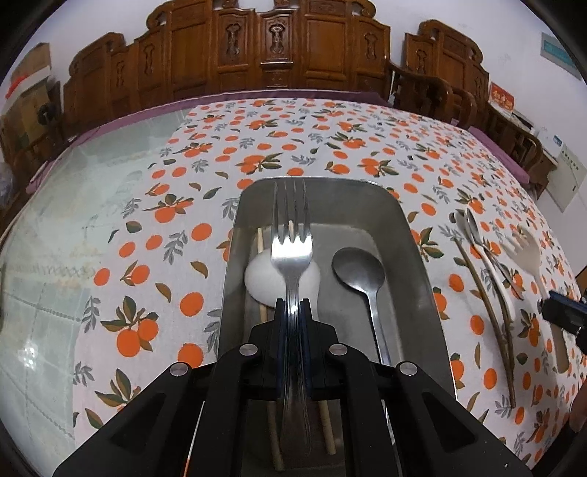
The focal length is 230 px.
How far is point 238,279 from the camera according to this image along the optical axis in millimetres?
149

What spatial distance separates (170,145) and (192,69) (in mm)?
934

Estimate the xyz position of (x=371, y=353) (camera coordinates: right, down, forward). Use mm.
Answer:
(57, 75, 143)

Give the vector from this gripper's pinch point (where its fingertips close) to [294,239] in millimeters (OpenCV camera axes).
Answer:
(1, -42, 21)

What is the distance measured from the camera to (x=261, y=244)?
0.193m

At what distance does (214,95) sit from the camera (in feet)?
2.829

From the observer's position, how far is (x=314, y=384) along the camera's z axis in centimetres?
6.6

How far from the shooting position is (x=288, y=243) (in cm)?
15.1

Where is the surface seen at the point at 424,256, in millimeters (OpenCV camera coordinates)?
(130, 7, 197)

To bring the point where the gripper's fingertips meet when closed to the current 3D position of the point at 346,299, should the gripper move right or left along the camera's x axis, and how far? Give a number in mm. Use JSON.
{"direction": "right", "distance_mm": 41}

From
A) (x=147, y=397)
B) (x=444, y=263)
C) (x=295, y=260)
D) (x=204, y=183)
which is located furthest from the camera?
(x=204, y=183)

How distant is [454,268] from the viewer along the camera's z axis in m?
0.189

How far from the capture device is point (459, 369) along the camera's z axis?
13.0 centimetres

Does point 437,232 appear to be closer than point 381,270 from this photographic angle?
No

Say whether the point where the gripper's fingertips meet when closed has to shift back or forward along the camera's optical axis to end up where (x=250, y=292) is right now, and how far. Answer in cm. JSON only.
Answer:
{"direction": "forward", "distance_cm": 2.3}

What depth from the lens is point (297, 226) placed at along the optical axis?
0.499ft

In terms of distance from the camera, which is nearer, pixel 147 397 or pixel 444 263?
pixel 147 397

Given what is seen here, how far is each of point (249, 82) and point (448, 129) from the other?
3.036ft

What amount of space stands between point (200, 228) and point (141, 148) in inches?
11.69

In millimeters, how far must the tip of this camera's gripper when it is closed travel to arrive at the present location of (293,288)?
15

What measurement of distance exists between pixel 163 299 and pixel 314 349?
14.2cm

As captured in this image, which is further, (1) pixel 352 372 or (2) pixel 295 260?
(2) pixel 295 260

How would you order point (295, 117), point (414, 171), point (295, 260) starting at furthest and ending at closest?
point (295, 117) > point (414, 171) > point (295, 260)

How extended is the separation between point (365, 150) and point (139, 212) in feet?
1.069

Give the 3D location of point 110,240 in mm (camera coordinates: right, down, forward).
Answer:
(-207, -10, 196)

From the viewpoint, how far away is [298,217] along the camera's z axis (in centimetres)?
16.2

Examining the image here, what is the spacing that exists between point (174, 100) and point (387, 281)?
4.271 feet
